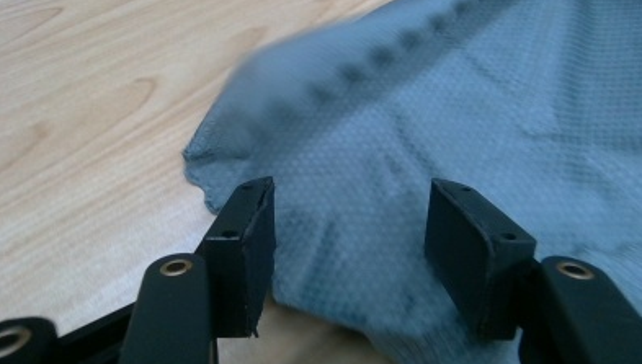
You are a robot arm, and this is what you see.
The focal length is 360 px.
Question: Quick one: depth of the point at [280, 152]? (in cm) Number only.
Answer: 10.9

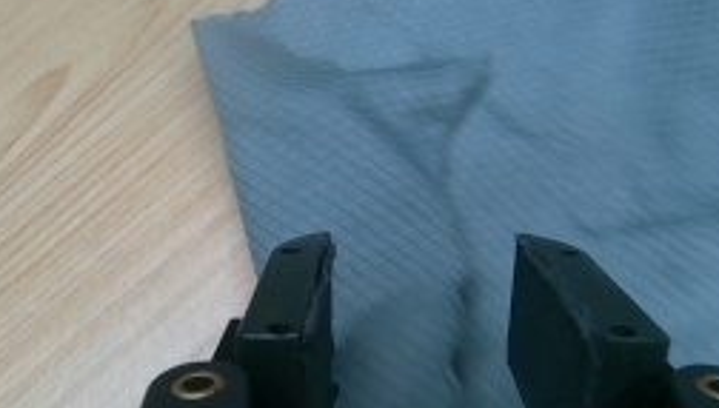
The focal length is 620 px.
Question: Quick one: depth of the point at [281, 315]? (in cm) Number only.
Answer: 7.7

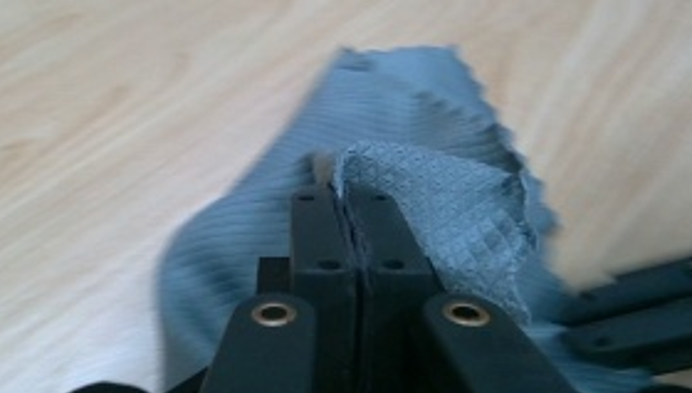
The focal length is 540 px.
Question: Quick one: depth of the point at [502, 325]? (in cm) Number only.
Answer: 7.1

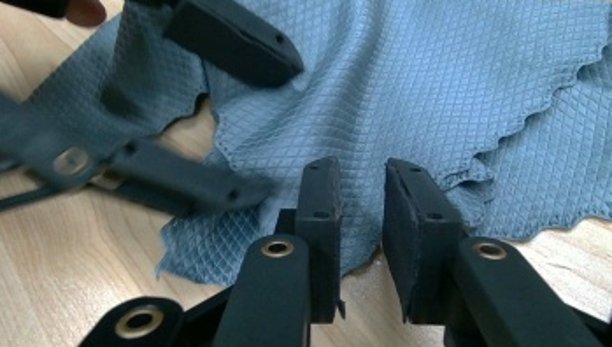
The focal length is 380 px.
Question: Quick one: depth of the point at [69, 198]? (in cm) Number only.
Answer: 14.2

